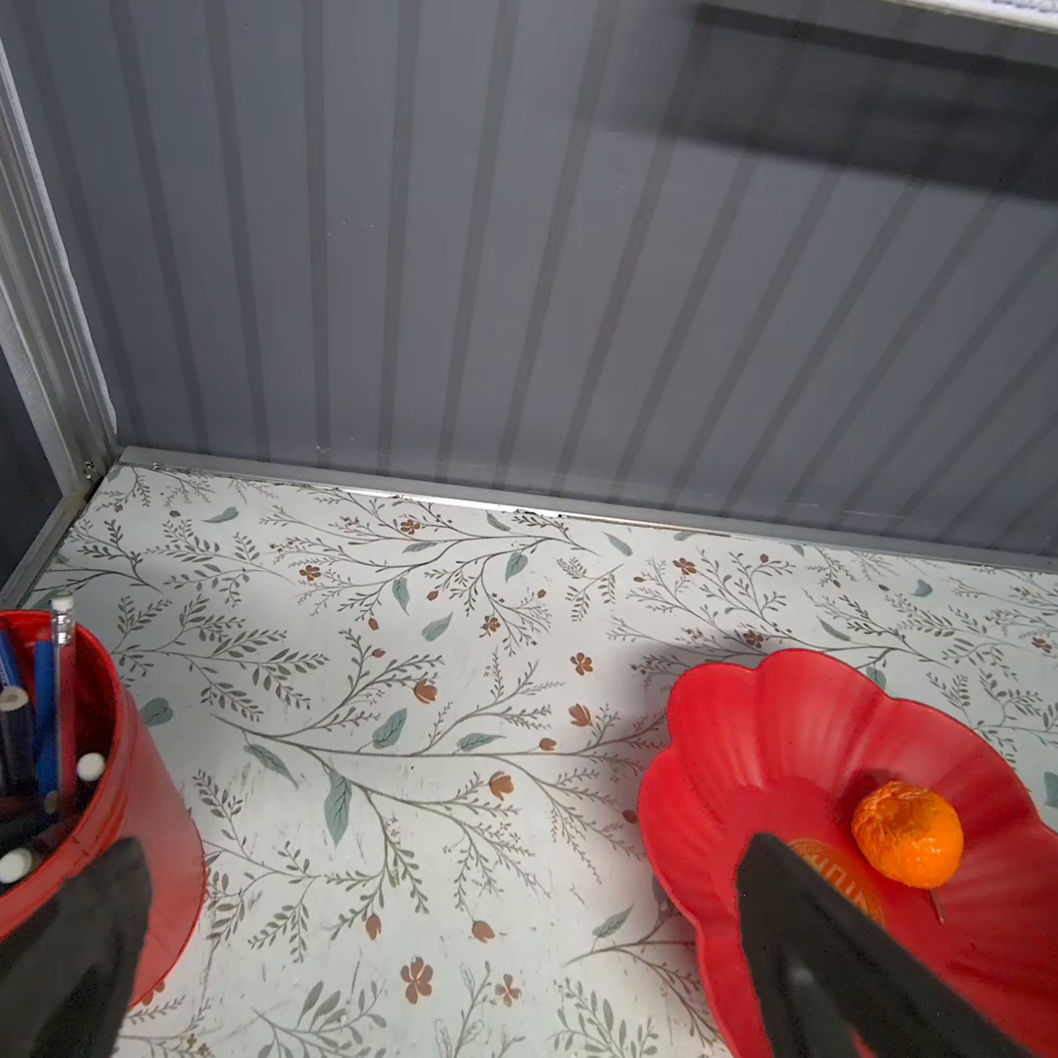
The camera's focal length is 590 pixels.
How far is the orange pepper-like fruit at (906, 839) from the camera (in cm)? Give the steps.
True size ≈ 5.0 cm
Opposite edges: (893, 879), (923, 789)
Size in the image = √((923 − 893)² + (879 − 789)²) = 95 px
Distance = focal length × true size ÷ size in the image = 590 × 5.0 ÷ 95 = 31.1 cm
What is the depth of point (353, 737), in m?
0.372
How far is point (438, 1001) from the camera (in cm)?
28.9
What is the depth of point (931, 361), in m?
0.475
